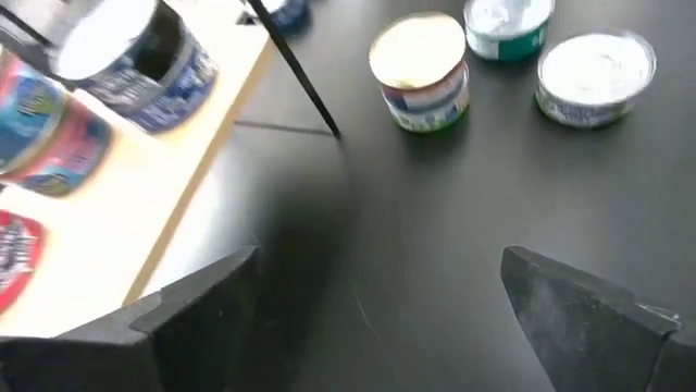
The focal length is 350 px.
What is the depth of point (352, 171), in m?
0.376
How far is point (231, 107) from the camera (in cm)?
25.8
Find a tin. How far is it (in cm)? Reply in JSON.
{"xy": [419, 47], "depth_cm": 32.1}
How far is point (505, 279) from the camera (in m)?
0.106
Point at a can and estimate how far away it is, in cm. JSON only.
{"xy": [595, 71], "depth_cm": 30.1}
